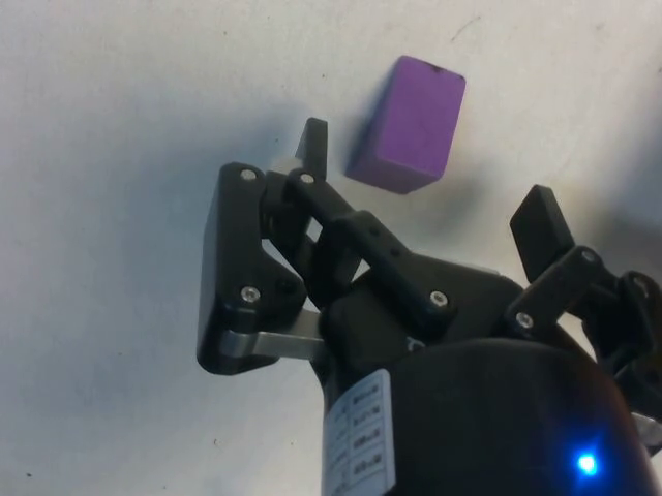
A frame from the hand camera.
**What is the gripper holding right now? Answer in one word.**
Nothing

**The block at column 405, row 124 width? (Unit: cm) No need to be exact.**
Approximately 3 centimeters

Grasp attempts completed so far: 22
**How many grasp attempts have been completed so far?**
22 grasp attempts

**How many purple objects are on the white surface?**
There is one purple object.

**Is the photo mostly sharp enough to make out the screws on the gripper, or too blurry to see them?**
Sharp enough

